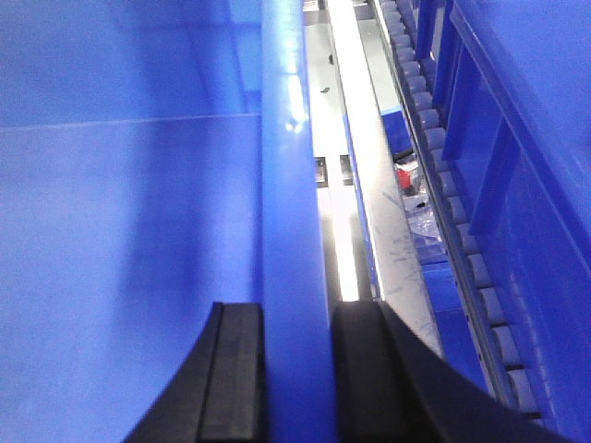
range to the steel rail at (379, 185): 43 centimeters
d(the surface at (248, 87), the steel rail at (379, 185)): 17 centimeters
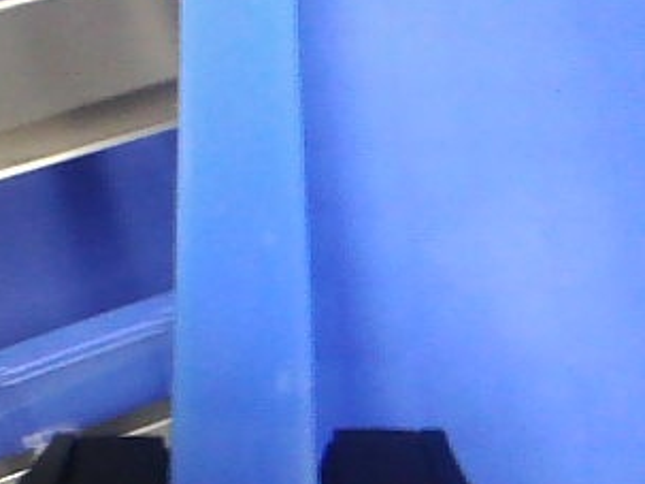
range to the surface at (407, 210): 31 centimeters
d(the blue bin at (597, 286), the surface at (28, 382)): 55 centimeters
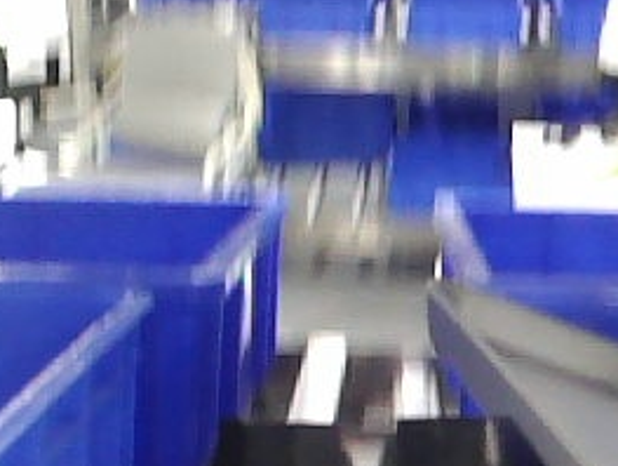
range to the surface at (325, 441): 12 centimeters
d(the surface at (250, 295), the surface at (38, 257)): 29 centimeters
